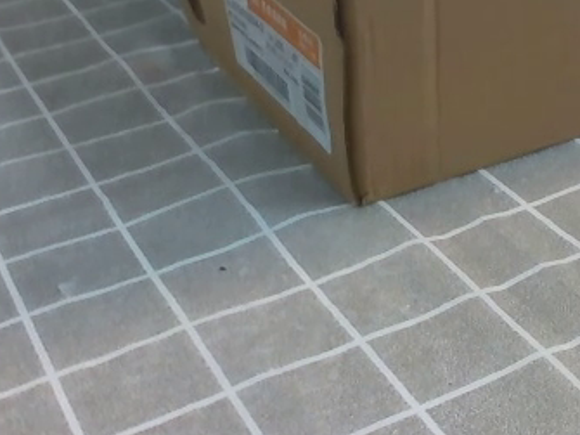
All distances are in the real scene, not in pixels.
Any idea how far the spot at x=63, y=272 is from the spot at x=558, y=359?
Between the spot at x=63, y=272 and the spot at x=558, y=359, the distance is 19.2cm.
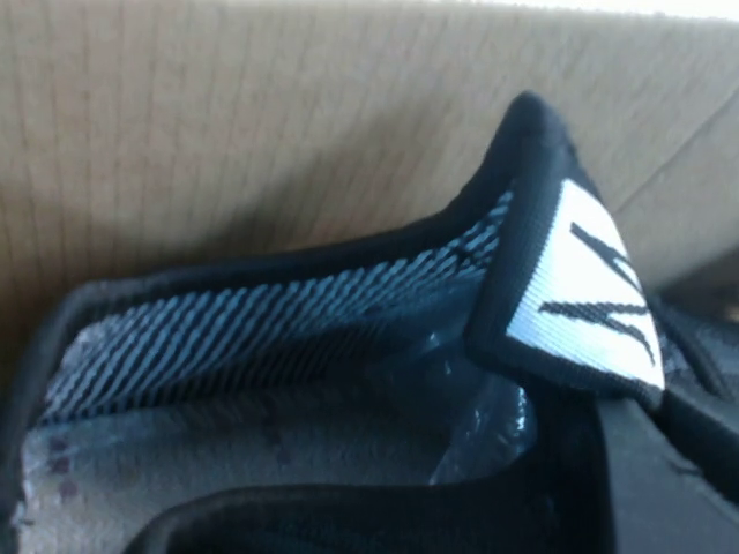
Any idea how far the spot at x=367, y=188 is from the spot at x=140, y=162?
Between the spot at x=367, y=188 and the spot at x=140, y=162, the distance is 4.4cm.
